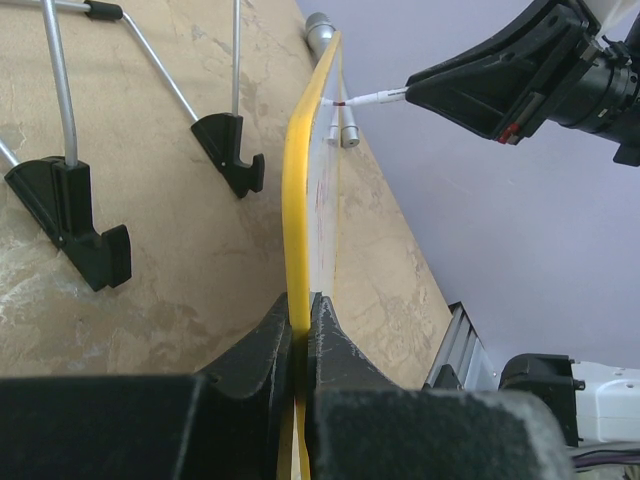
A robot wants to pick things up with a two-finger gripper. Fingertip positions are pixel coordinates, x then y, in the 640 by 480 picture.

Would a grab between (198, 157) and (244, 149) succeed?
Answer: Yes

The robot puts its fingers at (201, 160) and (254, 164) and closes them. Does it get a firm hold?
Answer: Yes

